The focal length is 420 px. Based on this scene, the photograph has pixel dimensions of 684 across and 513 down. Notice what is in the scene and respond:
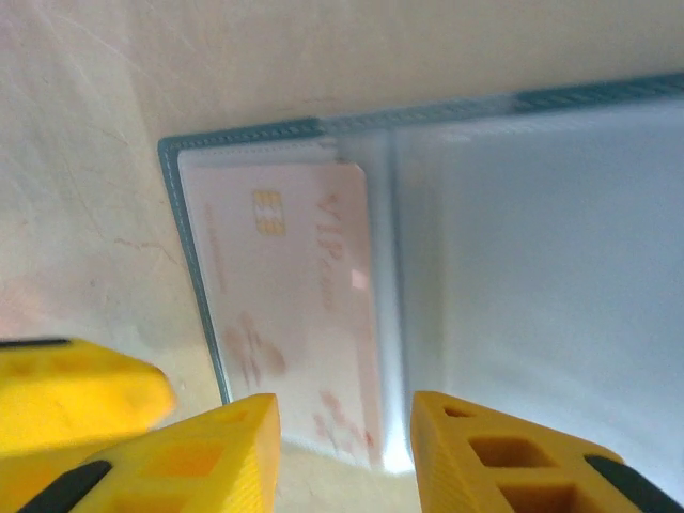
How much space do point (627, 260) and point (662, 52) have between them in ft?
0.122

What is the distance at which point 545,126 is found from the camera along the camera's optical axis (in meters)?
0.082

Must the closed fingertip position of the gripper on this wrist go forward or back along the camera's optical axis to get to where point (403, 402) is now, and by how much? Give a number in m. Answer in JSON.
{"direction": "forward", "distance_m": 0.027}

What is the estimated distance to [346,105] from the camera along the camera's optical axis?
101mm

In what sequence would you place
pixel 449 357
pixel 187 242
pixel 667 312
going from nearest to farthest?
pixel 667 312
pixel 449 357
pixel 187 242

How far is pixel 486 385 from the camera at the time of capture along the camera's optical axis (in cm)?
10.6

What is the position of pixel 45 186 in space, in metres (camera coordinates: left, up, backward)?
(0.124, 0.030, -0.177)

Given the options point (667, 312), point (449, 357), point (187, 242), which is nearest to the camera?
point (667, 312)

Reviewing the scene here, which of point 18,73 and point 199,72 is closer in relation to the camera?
point 199,72

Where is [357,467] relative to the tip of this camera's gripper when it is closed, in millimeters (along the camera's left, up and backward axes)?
(-5, -34, -45)

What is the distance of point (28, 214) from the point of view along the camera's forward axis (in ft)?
0.627

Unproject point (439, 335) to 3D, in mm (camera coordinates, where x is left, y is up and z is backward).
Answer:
(-26, -20, -108)

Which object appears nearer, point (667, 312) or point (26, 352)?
point (667, 312)

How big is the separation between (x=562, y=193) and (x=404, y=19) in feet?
0.161

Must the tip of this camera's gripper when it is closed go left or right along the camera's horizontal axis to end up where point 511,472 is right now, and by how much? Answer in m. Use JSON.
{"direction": "right", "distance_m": 0.023}

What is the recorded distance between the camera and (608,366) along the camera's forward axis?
9.0cm

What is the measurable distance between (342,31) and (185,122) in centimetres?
5.8

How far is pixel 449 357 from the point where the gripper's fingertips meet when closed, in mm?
33

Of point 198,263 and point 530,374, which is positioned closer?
point 530,374

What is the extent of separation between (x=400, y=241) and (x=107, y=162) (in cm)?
11.4

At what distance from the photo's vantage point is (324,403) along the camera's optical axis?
12.4cm

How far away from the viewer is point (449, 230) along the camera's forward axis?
98mm

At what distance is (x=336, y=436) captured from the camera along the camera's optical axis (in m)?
0.127

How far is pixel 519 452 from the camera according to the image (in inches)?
2.77

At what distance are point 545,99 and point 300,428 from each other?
4.41 inches

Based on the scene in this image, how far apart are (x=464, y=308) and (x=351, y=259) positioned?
1.21 inches

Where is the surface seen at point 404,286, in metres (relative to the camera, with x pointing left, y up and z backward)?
(-0.017, -0.007, -0.109)
